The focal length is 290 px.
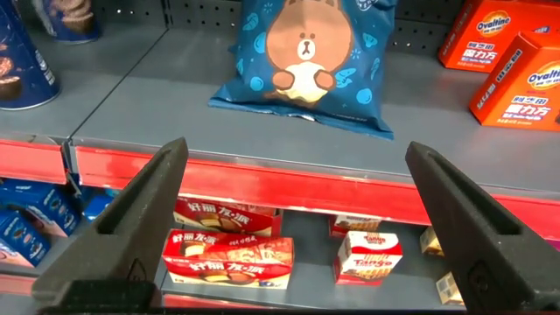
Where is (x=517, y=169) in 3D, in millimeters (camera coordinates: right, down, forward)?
(254, 12, 305)

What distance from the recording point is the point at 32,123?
295mm

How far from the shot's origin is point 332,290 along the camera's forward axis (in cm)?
56.0

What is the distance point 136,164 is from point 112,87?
0.131m

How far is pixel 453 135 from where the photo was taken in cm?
33.9

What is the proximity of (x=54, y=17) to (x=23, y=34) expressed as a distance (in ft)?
0.393

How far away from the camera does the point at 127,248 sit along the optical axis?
71 millimetres

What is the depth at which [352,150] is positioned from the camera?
0.991 feet

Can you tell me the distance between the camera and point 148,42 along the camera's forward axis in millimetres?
441

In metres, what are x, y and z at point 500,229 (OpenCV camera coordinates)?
(0.061, 0.020, 0.079)

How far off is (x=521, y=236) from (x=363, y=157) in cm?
22.3

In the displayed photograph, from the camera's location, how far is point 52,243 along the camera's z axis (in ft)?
1.906

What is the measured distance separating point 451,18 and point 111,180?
55.3 centimetres

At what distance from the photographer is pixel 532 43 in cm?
30.3

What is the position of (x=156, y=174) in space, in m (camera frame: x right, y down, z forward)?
(-0.042, 0.006, 0.097)

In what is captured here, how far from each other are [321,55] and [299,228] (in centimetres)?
41.7

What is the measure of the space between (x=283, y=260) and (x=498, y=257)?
0.457 metres

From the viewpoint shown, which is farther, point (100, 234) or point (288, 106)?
point (288, 106)

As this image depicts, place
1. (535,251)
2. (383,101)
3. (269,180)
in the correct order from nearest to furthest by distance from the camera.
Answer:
(535,251), (269,180), (383,101)

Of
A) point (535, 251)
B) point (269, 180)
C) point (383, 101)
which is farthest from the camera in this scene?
point (383, 101)

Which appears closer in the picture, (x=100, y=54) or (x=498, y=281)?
(x=498, y=281)

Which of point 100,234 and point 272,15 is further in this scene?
point 272,15

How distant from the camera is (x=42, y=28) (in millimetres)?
446
